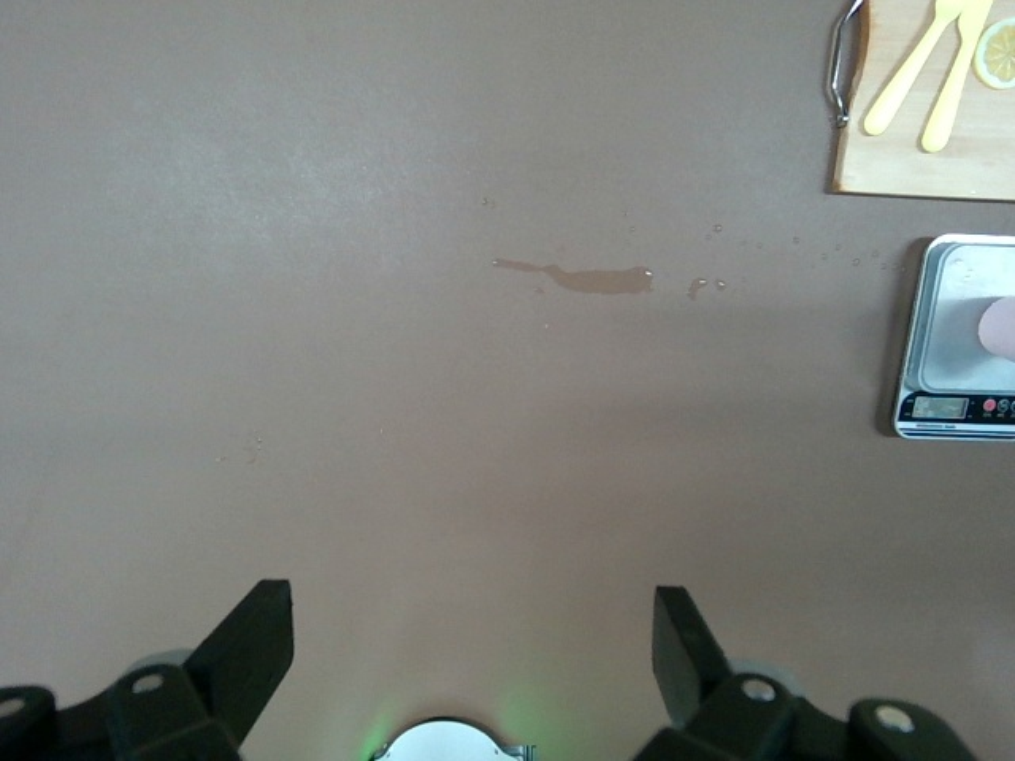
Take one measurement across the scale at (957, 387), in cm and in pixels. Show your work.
True size: about 20.6 cm
Edges: (954, 235), (954, 438)
Apparent size = 438 - 235 = 203 px
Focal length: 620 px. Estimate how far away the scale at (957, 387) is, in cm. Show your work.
Depth = focal length * true size / apparent size = 620 * 20.6 / 203 = 62.9 cm
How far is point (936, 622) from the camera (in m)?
0.701
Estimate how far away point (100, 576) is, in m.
0.664
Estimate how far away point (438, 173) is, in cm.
57.5
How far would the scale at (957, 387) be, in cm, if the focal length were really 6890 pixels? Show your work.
Depth = focal length * true size / apparent size = 6890 * 20.6 / 203 = 699.2 cm
